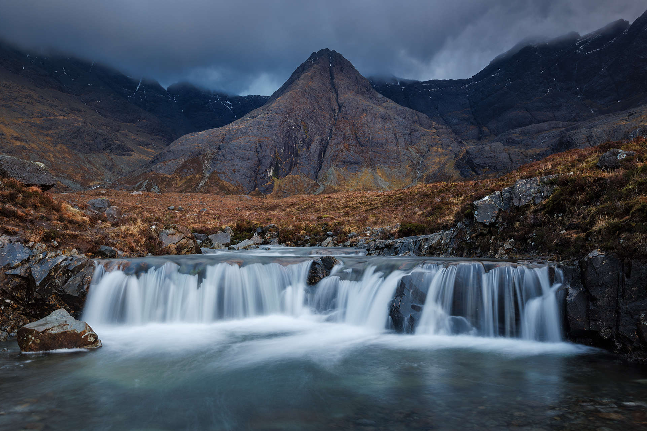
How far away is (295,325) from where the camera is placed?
11.2 m

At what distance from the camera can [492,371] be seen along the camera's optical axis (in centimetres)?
692

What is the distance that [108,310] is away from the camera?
10888 mm

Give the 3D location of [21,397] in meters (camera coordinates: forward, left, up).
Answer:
(5.85, 5.45, -3.30)

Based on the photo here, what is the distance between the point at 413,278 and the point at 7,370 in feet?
33.9

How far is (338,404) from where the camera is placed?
570 cm

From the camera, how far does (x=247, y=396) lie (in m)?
6.19

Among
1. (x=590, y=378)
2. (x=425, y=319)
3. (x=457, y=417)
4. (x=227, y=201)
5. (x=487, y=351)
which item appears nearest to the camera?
(x=457, y=417)

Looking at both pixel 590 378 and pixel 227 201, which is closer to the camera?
pixel 590 378

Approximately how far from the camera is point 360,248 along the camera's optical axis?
63.5 ft

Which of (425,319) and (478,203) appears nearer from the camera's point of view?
(425,319)

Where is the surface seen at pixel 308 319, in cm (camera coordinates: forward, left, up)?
(1173, 53, -382)

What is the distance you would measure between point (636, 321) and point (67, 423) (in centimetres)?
1064

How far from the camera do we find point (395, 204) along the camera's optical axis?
32791mm

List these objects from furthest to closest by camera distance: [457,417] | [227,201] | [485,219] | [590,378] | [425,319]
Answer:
1. [227,201]
2. [485,219]
3. [425,319]
4. [590,378]
5. [457,417]

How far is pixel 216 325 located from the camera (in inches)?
449

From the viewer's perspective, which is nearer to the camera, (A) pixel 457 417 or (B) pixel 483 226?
(A) pixel 457 417

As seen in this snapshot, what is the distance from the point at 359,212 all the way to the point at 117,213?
21122 mm

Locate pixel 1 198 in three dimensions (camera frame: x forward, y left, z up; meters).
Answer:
(12.20, 12.18, 0.62)

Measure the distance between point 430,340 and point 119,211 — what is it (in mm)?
21106

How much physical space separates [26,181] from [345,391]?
56.4 ft

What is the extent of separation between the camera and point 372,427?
4.83 meters

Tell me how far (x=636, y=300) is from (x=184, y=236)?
1832cm
